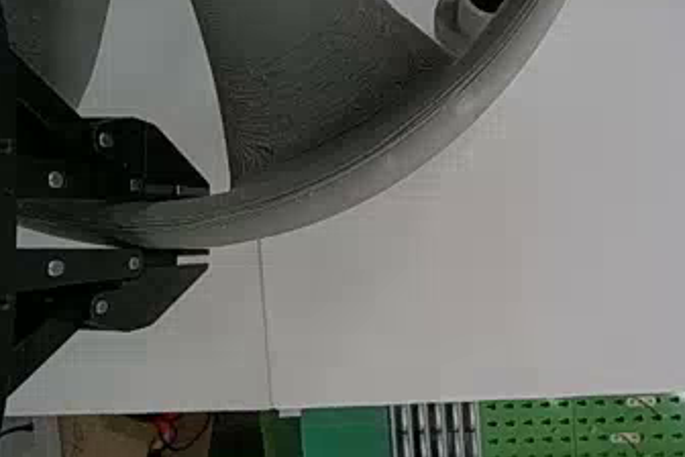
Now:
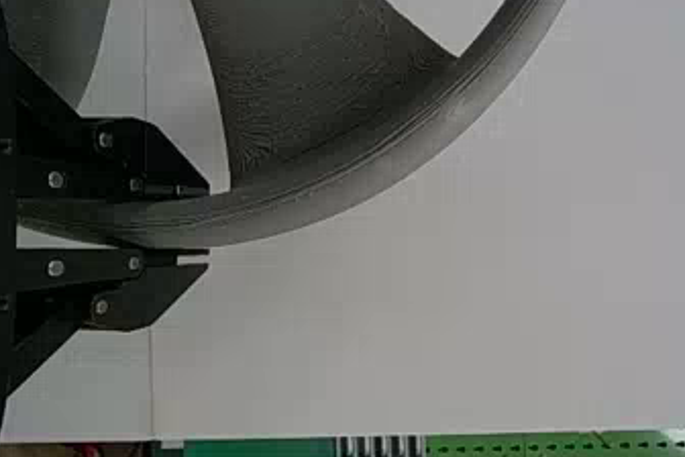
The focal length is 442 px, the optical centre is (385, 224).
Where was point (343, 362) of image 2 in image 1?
[457, 329]
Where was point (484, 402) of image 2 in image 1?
[598, 366]
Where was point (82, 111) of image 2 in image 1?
[187, 90]
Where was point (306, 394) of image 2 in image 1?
[421, 361]
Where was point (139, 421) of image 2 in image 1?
[257, 390]
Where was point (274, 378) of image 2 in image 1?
[388, 346]
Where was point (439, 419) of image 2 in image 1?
[554, 382]
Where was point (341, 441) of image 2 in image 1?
[395, 412]
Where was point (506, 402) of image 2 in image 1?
[621, 365]
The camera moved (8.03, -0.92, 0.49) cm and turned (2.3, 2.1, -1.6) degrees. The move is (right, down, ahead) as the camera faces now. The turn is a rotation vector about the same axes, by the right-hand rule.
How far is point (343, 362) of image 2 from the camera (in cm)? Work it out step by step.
In image 1: (457, 329)
Lens distortion: small
Without the rotation = (457, 329) rotated by (-2.3, -2.1, 1.6) degrees = (438, 349)
Shift in x = 438 - 343 = 95 px
Pixels from centre = 438 - 385 = 53 px
Depth = (focal length * move right - pixels from centre * move ahead) / shift = (442 * 8.03 - 53 * 0.49) / 95 = (3549.26 - 25.97) / 95 = 3523.29 / 95 = 37.1 cm
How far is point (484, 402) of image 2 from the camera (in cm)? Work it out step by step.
In image 1: (598, 366)
Lens distortion: small
Without the rotation = (598, 366) rotated by (-2.3, -2.1, 1.6) degrees = (577, 389)
Shift in x = 577 - 484 = 93 px
Pixels from centre = 577 - 385 = 192 px
Depth = (focal length * move right - pixels from centre * move ahead) / shift = (442 * 8.03 - 192 * 0.49) / 93 = (3549.26 - 94.08) / 93 = 3455.18 / 93 = 37.2 cm
